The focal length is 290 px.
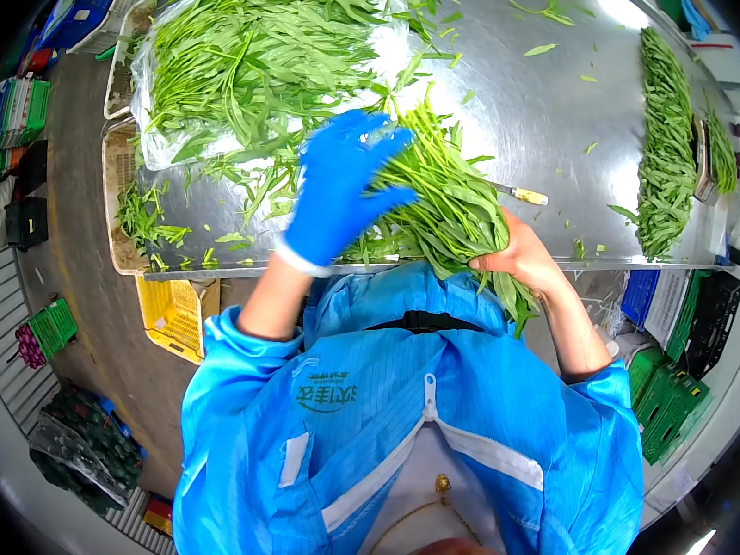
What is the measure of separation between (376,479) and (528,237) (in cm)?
30.2

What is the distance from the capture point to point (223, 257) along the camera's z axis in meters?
0.59

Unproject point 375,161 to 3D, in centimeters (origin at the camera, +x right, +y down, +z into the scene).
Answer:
(0.5, -11.1, 25.6)

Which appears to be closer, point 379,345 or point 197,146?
point 379,345

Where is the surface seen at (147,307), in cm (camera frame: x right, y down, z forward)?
(-112.1, 14.7, 109.9)

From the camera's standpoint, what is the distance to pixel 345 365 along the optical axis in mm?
242

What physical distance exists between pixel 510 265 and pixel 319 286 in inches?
19.26

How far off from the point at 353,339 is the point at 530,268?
0.22 metres

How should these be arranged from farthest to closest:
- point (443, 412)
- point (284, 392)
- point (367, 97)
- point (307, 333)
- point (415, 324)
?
point (307, 333) > point (367, 97) > point (415, 324) > point (284, 392) > point (443, 412)

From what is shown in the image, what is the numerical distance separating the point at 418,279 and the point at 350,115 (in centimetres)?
32.6

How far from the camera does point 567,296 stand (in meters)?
0.29

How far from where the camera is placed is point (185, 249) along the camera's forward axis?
577 millimetres

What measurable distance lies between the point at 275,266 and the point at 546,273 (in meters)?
0.31

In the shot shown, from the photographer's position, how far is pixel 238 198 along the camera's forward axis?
54.3cm

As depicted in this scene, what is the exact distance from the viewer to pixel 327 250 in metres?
0.27

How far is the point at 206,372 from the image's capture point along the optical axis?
27.2cm

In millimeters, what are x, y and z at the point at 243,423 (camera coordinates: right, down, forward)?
(-102, 117, 190)

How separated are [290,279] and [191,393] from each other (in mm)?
201

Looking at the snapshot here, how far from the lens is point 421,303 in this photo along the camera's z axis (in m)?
0.36

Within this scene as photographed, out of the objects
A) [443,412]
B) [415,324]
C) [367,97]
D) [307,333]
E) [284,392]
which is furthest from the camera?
[307,333]

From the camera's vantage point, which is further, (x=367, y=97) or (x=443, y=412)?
(x=367, y=97)

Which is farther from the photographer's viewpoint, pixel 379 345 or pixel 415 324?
pixel 415 324

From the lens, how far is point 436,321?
1.063ft
